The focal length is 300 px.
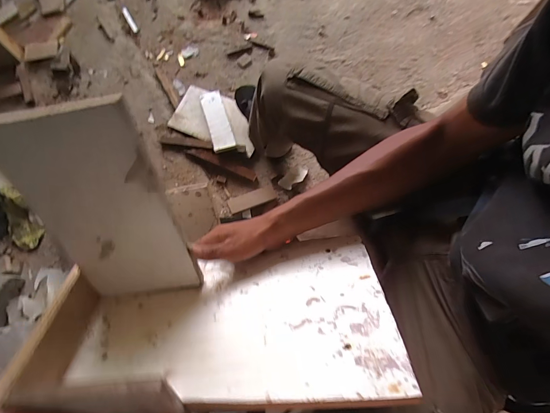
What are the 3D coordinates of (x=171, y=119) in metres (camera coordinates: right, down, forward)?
(-0.375, -0.306, 1.097)

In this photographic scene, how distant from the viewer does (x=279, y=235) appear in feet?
1.368

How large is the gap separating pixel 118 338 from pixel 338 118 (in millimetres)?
453

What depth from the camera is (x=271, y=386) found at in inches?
11.28

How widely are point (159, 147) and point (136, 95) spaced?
0.866 feet

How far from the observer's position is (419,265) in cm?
43.2

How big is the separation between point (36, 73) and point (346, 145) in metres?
1.352

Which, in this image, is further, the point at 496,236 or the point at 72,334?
the point at 72,334

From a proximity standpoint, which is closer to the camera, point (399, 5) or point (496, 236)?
point (496, 236)

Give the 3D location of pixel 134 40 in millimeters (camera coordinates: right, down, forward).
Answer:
(-579, -673, 1263)

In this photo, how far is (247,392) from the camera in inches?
11.15

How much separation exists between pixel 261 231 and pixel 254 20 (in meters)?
1.193

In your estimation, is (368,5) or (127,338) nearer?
(127,338)

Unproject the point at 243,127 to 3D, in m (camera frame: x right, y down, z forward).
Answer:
(-0.110, -0.263, 1.054)

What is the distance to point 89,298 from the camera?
37.9 cm

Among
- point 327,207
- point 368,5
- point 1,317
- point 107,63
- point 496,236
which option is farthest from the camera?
point 368,5

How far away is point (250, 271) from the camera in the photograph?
0.416m

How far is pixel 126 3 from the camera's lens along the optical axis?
52.22 inches

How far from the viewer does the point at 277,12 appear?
1302 mm

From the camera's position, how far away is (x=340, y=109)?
0.511 m

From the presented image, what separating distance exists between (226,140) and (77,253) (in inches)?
28.69

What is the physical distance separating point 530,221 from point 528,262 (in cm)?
4.3

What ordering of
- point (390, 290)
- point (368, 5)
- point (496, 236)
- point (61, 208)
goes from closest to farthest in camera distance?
1. point (496, 236)
2. point (61, 208)
3. point (390, 290)
4. point (368, 5)
